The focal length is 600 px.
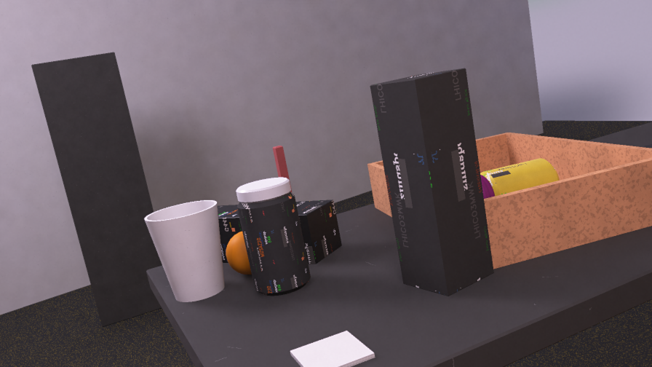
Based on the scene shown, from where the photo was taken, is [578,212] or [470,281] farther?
[578,212]

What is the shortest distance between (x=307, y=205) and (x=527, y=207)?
291 mm

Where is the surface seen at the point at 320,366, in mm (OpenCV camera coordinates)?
(-4, 150, 492)

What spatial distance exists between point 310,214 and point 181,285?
179mm

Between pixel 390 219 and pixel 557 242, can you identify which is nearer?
pixel 557 242

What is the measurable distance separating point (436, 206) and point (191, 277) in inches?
12.14

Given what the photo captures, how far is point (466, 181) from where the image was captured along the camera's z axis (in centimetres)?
59.8

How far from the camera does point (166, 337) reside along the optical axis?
258.1 cm

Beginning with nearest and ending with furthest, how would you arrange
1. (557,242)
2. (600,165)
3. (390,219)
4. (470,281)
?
(470,281)
(557,242)
(600,165)
(390,219)

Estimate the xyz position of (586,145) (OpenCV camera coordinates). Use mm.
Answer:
(360, -52, 827)

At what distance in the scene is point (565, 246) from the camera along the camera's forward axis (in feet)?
2.159

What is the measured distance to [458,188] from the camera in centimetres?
59.2

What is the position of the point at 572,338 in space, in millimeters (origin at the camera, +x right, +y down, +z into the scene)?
(801, 503, 1950)

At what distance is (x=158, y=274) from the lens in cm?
85.1

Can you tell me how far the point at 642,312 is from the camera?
2.035 meters

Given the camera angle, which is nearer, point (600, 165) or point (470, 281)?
point (470, 281)

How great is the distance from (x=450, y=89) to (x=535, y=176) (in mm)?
277

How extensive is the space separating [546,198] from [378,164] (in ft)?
1.171

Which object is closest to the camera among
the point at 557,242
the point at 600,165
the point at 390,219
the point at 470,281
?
the point at 470,281

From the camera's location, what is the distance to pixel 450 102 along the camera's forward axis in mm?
580

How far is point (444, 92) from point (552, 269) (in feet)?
0.702

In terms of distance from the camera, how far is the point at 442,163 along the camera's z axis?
578 millimetres

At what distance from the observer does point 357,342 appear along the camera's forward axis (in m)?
0.522
